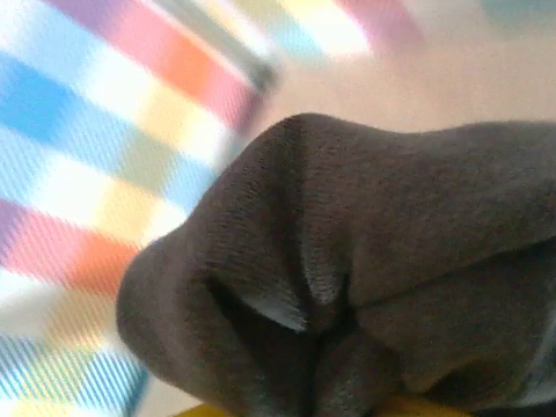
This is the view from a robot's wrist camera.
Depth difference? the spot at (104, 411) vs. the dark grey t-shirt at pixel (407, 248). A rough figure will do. 67 cm
